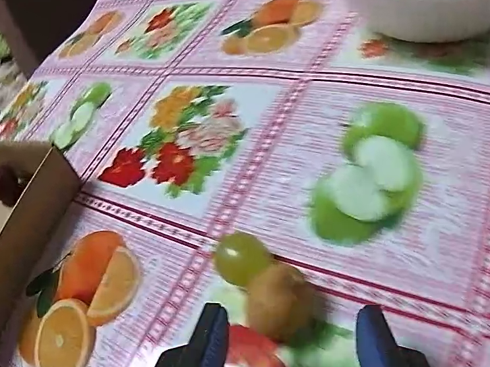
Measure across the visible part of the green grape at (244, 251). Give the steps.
True span ≈ 2.2 cm
Opposite edges: (220, 275), (258, 239)
Apparent span = √((258 - 220)² + (275 - 239)²) = 52 px
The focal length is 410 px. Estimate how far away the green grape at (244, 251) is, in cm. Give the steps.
Distance from the camera = focal length · true span / apparent span = 410 · 2.2 / 52 = 17.3 cm
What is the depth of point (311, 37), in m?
0.270
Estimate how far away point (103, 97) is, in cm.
30.2
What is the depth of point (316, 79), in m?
0.239
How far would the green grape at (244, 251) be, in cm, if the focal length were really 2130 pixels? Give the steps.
Distance from the camera = focal length · true span / apparent span = 2130 · 2.2 / 52 = 90.1 cm
